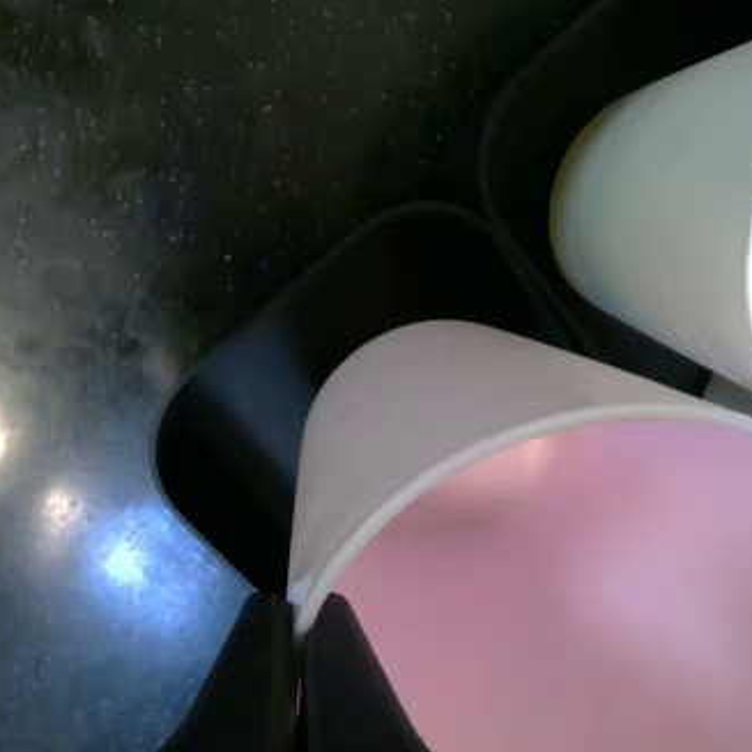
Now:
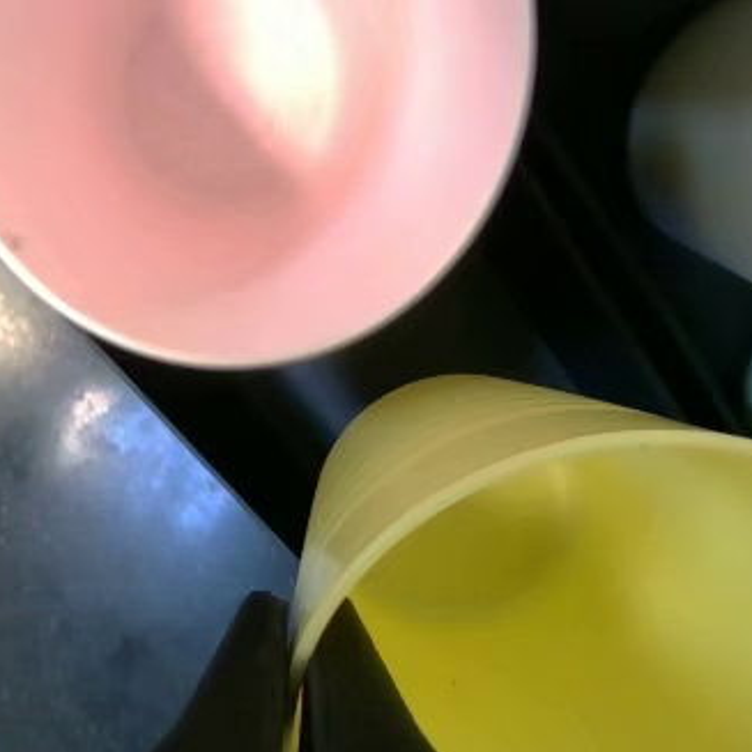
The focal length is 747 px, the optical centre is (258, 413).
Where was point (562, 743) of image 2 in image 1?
out of view
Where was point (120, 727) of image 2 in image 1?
out of view
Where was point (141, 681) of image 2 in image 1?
out of view
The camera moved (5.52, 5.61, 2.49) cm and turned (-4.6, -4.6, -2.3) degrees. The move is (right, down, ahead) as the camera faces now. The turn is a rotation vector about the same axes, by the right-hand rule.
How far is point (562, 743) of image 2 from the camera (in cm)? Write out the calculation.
In image 1: out of view, so can't triangulate
Depth: about 14.0 cm
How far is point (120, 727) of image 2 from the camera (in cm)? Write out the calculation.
In image 1: out of view, so can't triangulate
Depth: about 24.0 cm
